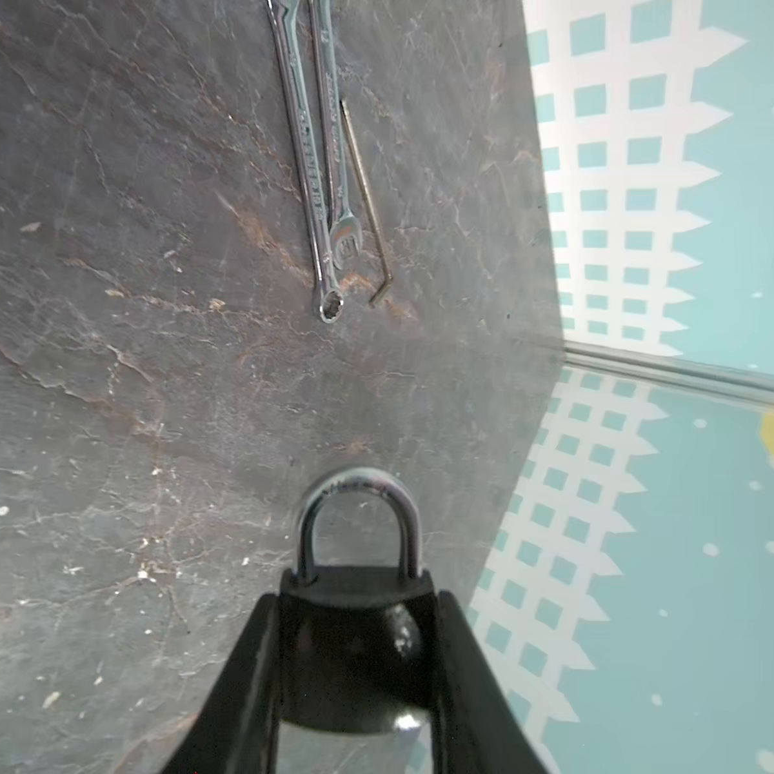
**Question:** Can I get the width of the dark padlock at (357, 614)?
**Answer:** 0.032 m

